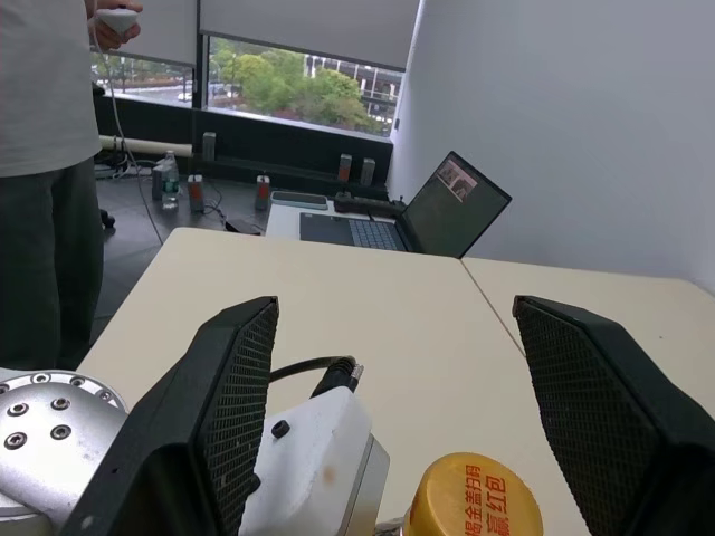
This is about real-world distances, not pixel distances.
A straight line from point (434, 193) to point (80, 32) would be 76.8 centimetres long.
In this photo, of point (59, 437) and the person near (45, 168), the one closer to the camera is point (59, 437).
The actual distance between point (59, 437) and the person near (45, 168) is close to 79.3 centimetres.
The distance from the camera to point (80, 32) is 77.6 centimetres.
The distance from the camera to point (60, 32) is 73.5 centimetres.
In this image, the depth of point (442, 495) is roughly 11.1 centimetres.
